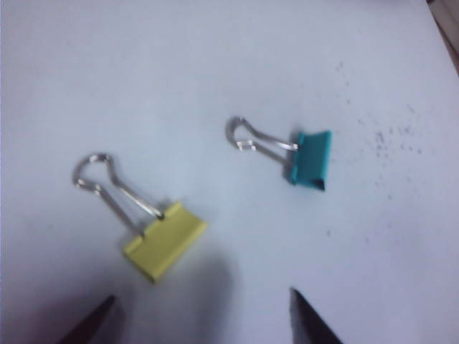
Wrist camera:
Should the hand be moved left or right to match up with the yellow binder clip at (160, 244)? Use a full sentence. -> Relative to the gripper, the yellow binder clip at (160, 244) is on the left.
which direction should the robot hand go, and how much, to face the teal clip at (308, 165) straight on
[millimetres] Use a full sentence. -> Centering the claw on the teal clip at (308, 165) means moving it 42 millimetres to the right and 11 millimetres up.
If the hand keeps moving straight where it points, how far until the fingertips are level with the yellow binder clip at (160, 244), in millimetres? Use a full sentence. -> The gripper's remaining advance to be level with the yellow binder clip at (160, 244) is 21 millimetres.
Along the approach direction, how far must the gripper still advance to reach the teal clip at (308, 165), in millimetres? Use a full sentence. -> The approach-axis offset between the TCP and the teal clip at (308, 165) is 66 millimetres.
